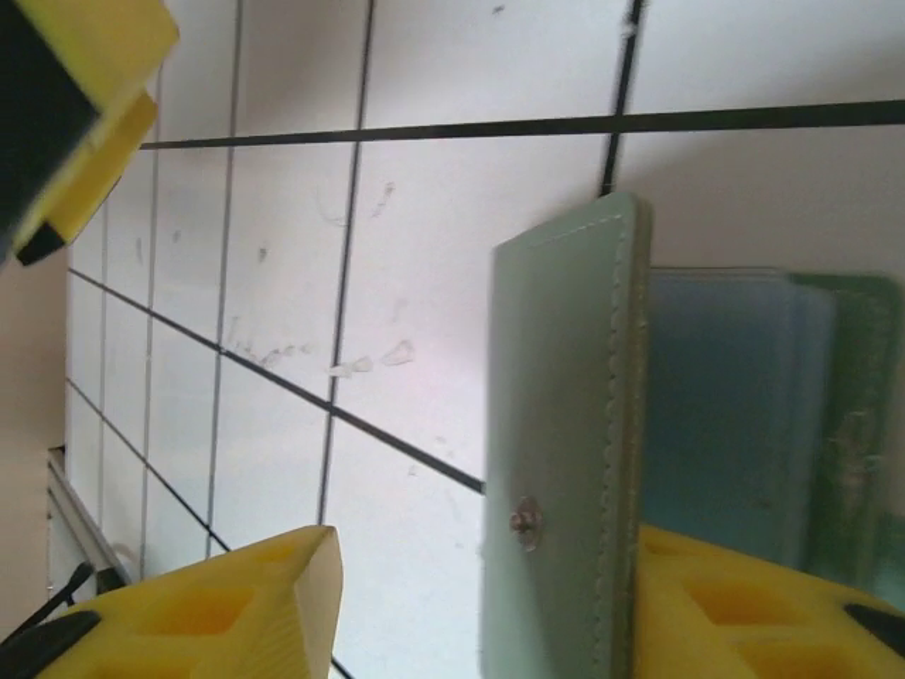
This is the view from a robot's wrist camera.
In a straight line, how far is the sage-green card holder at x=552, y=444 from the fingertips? 23 millimeters.
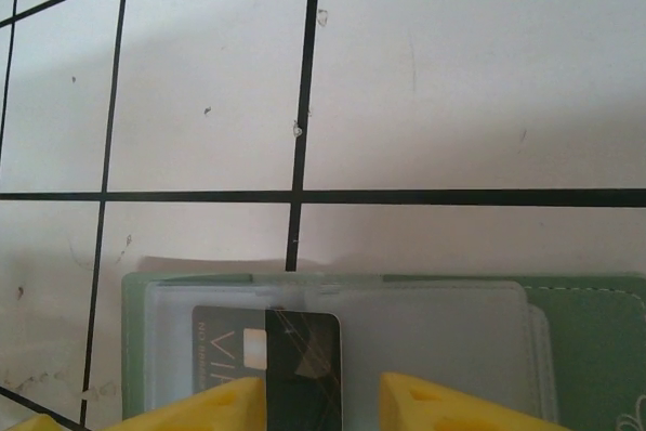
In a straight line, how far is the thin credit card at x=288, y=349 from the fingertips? 32 millimeters.
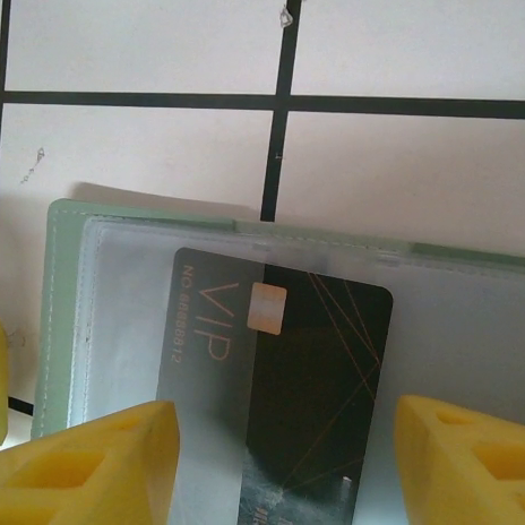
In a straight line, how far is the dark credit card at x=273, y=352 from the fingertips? 18 millimeters.
